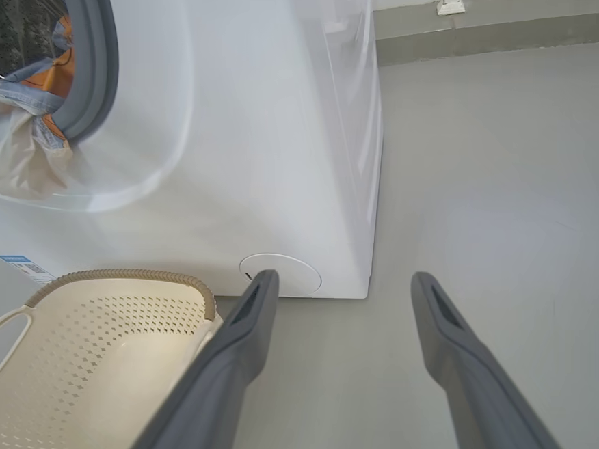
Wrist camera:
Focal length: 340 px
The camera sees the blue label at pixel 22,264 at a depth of 0.558 m.
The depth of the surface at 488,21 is 0.762 m.
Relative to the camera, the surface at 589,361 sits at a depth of 0.334 m.
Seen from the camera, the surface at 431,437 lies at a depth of 0.338 m.
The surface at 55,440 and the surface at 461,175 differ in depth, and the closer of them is the surface at 55,440.
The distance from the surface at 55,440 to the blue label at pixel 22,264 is 0.270 m.
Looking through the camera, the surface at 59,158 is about 0.348 m away.
